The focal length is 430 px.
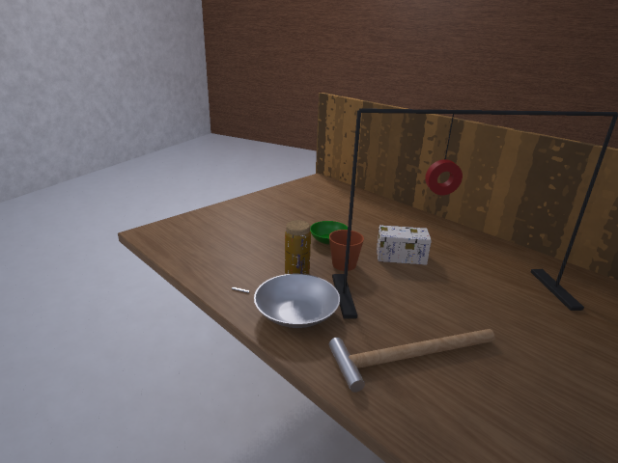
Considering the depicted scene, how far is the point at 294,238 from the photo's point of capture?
98.2 centimetres

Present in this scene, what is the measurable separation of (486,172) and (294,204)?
596 millimetres

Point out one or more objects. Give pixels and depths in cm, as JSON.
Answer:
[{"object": "jar", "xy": [297, 247], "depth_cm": 99.0}, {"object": "bowl", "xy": [296, 300], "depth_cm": 95.1}, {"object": "hammer", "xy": [399, 353], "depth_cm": 78.7}]

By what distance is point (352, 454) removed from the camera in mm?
1374

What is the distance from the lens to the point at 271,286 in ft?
3.124

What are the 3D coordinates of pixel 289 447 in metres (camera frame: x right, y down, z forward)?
(-0.064, 0.697, 1.391)

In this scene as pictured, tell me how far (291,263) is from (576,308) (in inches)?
25.35

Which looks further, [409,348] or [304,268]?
[304,268]

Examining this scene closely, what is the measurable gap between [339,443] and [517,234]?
863 millimetres

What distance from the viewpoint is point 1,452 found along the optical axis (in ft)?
4.401

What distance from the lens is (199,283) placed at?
1007mm

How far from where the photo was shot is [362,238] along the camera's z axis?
3.494 feet

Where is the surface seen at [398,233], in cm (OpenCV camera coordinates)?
(22.9, 0.6, 110.6)

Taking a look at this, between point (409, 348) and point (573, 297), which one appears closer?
point (409, 348)

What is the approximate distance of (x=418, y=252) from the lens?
1099 mm

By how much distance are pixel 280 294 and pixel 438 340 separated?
345 mm

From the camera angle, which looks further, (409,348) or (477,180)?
(477,180)

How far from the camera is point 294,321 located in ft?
2.905
